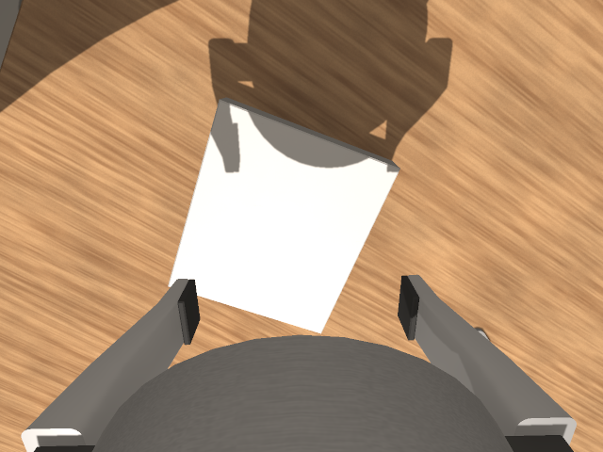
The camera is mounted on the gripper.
Work out how far the box at [278, 216] is from the camera's viewpoint. Measure in millimetres. 224 millimetres
From this vantage point, how far off is the spot at pixel [284, 327]? Measure in millimetres. 281 millimetres
Tell me whether the spot at pixel [258, 109] is closer to the camera than the spot at pixel [529, 354]. Yes
